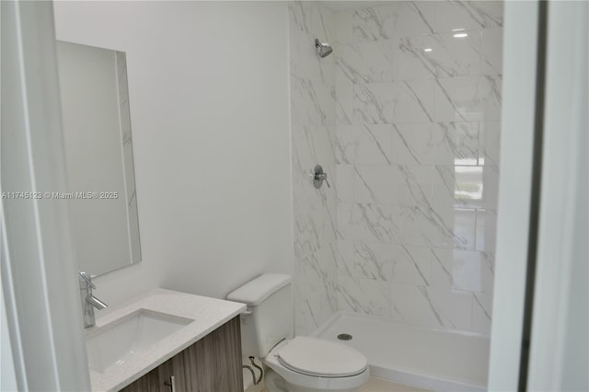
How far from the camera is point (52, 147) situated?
0.70m

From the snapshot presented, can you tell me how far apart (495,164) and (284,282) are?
1.77 meters

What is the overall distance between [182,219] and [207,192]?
215 millimetres

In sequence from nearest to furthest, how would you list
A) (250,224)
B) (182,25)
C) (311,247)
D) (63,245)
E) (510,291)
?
1. (510,291)
2. (63,245)
3. (182,25)
4. (250,224)
5. (311,247)

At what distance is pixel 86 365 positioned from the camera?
793 mm

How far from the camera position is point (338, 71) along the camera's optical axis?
3.60m

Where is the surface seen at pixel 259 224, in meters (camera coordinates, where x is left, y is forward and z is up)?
(0.21, 2.69, -0.17)

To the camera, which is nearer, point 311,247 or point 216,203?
point 216,203

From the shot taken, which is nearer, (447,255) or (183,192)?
(183,192)

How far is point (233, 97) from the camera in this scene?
7.89 feet

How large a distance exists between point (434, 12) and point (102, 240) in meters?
2.76

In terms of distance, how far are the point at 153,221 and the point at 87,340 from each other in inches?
22.4

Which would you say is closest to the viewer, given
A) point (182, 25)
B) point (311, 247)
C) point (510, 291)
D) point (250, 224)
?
point (510, 291)

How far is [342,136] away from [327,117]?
0.82ft

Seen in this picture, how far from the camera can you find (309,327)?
3.32m

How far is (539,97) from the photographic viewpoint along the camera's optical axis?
1.39ft

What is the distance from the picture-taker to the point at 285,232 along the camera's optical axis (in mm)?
2969

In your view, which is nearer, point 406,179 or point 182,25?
point 182,25

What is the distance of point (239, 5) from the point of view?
7.91 ft

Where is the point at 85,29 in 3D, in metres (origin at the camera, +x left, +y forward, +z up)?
(0.76, 1.61, 0.60)

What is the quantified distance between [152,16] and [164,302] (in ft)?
3.96

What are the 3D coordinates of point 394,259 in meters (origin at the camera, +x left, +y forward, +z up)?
(-0.81, 3.58, -0.51)

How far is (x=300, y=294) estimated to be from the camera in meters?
3.14
